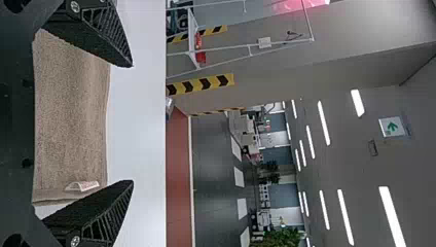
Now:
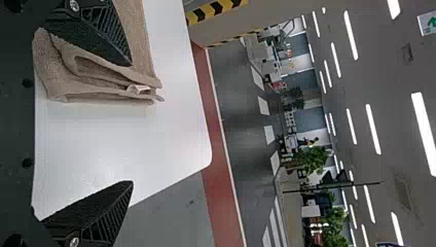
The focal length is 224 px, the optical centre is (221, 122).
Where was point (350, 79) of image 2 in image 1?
[323, 162]
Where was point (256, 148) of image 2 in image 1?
[226, 223]
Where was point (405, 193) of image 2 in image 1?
out of view
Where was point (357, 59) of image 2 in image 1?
[329, 144]
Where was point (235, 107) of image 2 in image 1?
[210, 176]
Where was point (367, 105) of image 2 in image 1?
[339, 190]
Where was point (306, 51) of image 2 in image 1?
[284, 129]
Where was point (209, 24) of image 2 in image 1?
[196, 96]
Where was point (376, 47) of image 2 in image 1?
[346, 137]
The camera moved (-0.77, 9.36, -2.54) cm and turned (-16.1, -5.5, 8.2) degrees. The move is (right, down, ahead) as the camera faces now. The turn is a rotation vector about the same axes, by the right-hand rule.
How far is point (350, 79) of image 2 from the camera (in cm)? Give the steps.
Match in image 1: (323, 162)
Lens distortion: small
With the camera's turn undone = (323, 162) rotated by (16.1, 5.5, -8.2) degrees = (350, 82)
Disparity in y = 82 - 79 = 3 px, too small to triangulate
Estimated depth ≈ 681.8 cm
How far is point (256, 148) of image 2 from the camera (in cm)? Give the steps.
Match in image 1: (226, 223)
Lens distortion: small
With the camera's turn undone = (226, 223) rotated by (16.1, 5.5, -8.2) degrees = (256, 152)
Disparity in y = 152 - 148 = 4 px, too small to triangulate
Estimated depth ≈ 509.0 cm
